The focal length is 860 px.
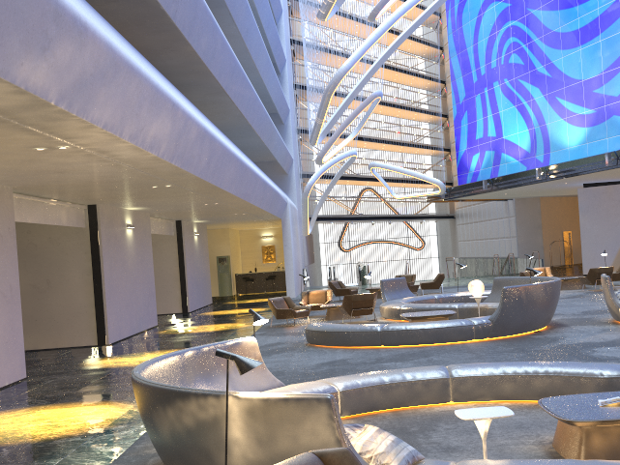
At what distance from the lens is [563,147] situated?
1422 inches

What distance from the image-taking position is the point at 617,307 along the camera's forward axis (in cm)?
1683

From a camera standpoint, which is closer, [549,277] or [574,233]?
[549,277]

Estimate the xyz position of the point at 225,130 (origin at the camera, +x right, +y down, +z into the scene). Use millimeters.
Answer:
(-3152, -3850, 32591)

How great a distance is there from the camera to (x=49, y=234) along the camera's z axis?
2116cm

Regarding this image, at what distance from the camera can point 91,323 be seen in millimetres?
21077

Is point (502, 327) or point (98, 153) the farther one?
point (502, 327)

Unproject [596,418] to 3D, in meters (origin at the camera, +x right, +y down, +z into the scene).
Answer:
(2.30, 1.49, 6.75)

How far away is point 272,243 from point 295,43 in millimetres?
11721

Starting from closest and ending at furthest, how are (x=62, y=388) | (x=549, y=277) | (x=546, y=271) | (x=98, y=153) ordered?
(x=98, y=153) → (x=62, y=388) → (x=549, y=277) → (x=546, y=271)

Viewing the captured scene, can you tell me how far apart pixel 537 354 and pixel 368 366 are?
2721mm

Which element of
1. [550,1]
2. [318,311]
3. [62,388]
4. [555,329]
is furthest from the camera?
[550,1]

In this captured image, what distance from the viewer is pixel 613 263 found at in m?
36.9

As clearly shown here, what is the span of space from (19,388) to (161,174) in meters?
4.30

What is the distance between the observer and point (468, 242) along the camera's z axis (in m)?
61.6

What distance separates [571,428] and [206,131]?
9897 millimetres

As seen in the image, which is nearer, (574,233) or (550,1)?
(550,1)

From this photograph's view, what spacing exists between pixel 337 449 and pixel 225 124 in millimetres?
27001

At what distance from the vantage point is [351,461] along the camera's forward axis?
483cm

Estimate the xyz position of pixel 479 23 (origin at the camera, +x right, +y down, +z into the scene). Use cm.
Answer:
(852, -1050, 4299)

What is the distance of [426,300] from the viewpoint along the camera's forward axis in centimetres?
2408

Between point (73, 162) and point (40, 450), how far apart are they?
493cm

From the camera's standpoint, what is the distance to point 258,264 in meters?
48.7
